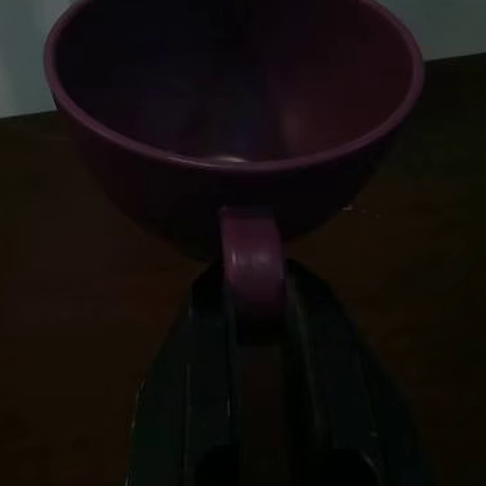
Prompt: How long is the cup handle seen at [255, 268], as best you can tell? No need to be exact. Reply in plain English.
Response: Best guess, 1 inch.

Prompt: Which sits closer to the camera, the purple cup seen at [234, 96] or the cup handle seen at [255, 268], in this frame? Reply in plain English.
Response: The cup handle is the nearer one.

